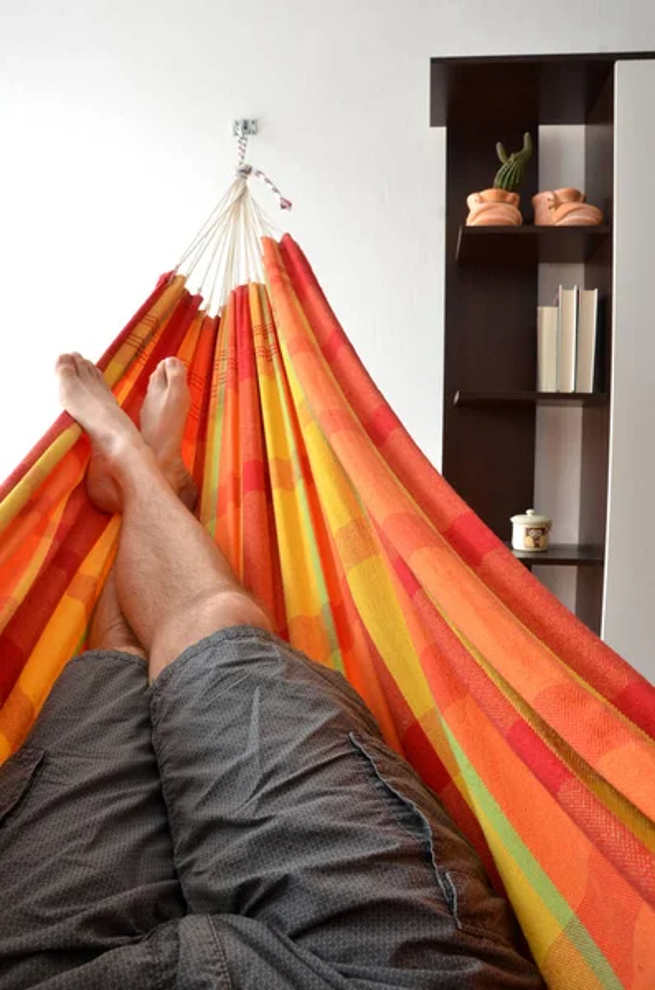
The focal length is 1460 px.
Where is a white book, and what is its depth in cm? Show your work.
Location: (568, 339)
Endpoints: (566, 391), (568, 289)
Apparent span = sqrt((568 - 566)^2 + (391 - 289)^2) = 102 px
True span: about 21.6 cm
Distance = focal length * true span / apparent span = 1460 * 21.6 / 102 = 309.2 cm
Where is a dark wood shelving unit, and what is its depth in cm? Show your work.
Location: (510, 291)
Endpoints: (515, 58), (594, 627)
Apparent span = sqrt((594 - 515)^2 + (627 - 58)^2) = 574 px
True span: about 128.1 cm
Distance = focal length * true span / apparent span = 1460 * 128.1 / 574 = 325.8 cm
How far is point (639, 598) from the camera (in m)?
2.986
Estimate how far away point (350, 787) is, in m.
1.775
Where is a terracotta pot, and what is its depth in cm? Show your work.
Location: (565, 208)
Endpoints: (533, 205), (601, 213)
Apparent span = sqrt((601 - 533)^2 + (213 - 205)^2) = 68 px
True span: about 14.3 cm
Distance = focal length * true span / apparent span = 1460 * 14.3 / 68 = 307.0 cm
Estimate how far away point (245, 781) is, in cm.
178.9
